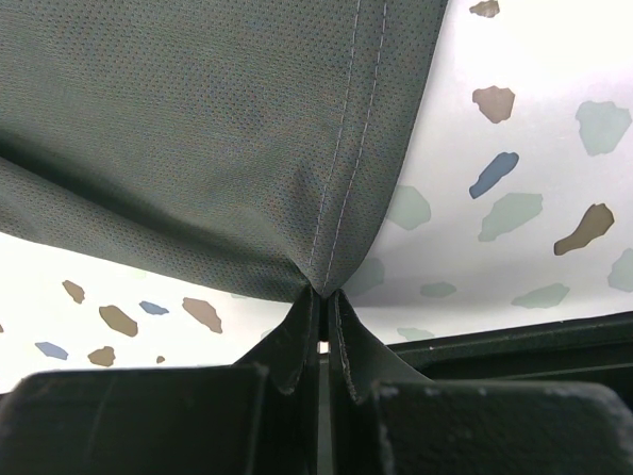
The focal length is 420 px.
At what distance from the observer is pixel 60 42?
0.378 ft

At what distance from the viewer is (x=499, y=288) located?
13.6 centimetres

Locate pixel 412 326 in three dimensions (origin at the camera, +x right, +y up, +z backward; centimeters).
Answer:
(3.5, -3.3, -15.2)

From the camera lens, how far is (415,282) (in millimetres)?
141

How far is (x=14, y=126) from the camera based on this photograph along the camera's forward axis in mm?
135

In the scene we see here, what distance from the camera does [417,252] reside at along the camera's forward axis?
0.134m

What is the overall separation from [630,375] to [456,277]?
0.069 metres

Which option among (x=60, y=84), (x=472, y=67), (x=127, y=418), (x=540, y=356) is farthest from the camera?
(x=540, y=356)

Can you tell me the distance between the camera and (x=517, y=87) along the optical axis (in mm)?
102

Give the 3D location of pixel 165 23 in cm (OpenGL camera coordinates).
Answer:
(-3.9, 5.5, -10.9)

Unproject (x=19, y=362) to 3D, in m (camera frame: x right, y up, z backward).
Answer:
(-0.148, -0.062, -0.209)

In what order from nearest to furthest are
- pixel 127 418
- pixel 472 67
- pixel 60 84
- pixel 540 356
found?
pixel 127 418 → pixel 472 67 → pixel 60 84 → pixel 540 356

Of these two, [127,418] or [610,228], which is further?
[610,228]

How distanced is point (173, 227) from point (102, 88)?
4.7 cm

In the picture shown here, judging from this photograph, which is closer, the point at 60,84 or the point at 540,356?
the point at 60,84

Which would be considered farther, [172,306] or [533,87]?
[172,306]

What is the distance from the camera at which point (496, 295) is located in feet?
0.454

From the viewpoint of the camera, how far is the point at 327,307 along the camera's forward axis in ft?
0.450

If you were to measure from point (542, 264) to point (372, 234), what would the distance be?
54 mm

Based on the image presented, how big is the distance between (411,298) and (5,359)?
203mm

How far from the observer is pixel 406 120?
11.0 cm

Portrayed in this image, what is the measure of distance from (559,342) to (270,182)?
0.370ft

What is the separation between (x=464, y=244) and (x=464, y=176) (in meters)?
0.024
